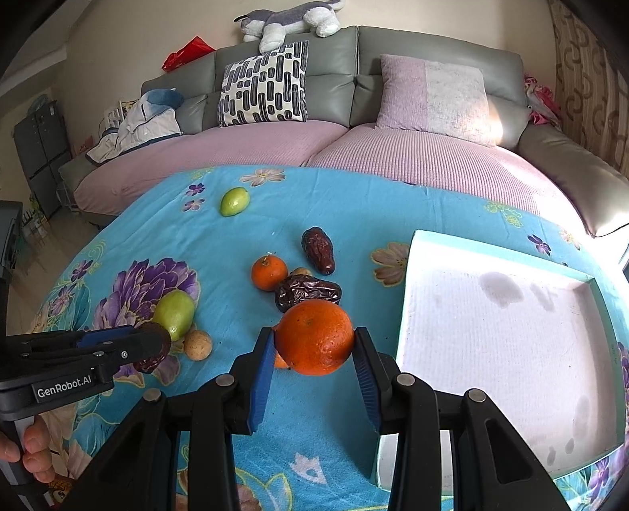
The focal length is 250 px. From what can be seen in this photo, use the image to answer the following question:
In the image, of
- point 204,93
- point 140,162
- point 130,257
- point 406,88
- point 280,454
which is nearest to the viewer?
point 280,454

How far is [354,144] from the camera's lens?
1.865 ft

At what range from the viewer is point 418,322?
0.634ft

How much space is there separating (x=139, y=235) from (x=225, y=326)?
0.264 meters

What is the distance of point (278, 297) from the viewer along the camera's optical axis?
200mm

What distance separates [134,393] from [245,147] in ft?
2.073

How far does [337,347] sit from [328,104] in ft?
3.313

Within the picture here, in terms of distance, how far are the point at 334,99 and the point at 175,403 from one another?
1.062m

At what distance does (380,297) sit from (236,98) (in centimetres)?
95.6

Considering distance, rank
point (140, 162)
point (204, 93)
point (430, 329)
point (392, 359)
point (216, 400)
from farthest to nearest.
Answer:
point (204, 93)
point (140, 162)
point (430, 329)
point (392, 359)
point (216, 400)

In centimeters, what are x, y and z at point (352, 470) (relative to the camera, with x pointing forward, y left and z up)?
(11.3, -2.6, -13.9)

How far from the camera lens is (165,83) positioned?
106.8 cm

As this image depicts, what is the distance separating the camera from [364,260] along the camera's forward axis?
262mm

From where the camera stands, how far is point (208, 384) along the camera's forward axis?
71mm

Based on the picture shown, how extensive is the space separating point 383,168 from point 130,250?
478mm

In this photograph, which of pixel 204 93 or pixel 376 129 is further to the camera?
pixel 204 93

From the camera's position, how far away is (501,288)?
0.208m

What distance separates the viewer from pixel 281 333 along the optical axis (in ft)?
0.366

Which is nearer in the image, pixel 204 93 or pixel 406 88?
pixel 406 88

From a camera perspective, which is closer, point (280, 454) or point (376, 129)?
point (280, 454)

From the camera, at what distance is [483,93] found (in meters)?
0.567

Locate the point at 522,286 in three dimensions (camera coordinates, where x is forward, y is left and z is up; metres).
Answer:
(0.205, -0.239, -0.031)

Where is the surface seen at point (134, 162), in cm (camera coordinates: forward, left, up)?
(80.8, 78.1, 42.4)
